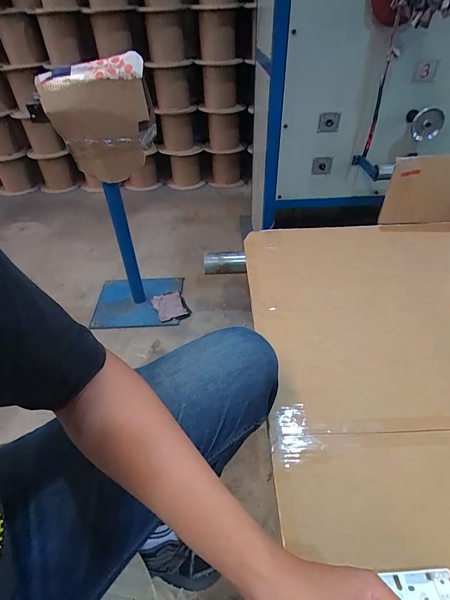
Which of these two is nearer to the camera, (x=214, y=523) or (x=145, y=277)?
(x=214, y=523)

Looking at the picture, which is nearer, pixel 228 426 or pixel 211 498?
pixel 211 498

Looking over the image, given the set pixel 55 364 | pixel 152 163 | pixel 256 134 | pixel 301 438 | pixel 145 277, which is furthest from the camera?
pixel 152 163

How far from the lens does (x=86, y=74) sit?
109.7 cm

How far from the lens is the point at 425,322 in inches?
26.17

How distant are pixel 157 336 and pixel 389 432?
1290 mm

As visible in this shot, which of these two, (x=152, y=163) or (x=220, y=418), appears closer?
(x=220, y=418)

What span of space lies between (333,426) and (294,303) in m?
0.270

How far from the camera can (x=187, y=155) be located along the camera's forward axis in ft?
8.998

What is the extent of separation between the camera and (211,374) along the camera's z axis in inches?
17.41

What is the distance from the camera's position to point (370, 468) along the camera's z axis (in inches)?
18.19

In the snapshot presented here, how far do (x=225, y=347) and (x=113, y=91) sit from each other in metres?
1.076

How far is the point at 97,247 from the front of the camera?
7.290 ft

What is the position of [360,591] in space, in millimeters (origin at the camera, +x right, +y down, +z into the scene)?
(108, 232, 267)

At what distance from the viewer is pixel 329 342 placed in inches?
25.14

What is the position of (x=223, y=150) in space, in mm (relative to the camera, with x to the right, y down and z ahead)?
(-16, -1196, 2687)

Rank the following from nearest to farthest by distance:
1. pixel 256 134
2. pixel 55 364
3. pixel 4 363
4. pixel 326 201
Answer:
pixel 4 363, pixel 55 364, pixel 326 201, pixel 256 134

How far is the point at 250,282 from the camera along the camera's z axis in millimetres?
806

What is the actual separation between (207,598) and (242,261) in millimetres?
1232

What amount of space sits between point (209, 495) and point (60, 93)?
1284 millimetres

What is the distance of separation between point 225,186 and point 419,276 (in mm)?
2274

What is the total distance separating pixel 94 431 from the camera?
0.347 m

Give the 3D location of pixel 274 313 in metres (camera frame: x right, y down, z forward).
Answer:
(0.103, 0.027, 0.694)
